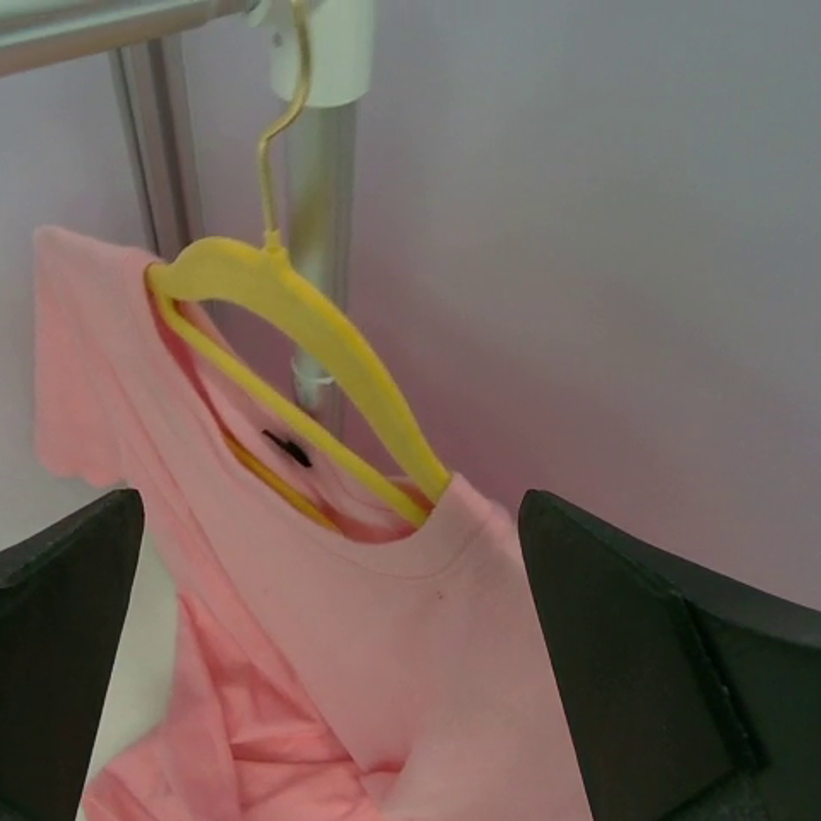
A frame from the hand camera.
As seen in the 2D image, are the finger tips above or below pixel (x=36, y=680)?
above
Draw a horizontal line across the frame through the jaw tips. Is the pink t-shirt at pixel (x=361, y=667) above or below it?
below
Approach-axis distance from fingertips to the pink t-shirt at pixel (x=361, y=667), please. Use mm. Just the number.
37
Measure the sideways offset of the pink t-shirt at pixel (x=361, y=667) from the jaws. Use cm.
right 1.4
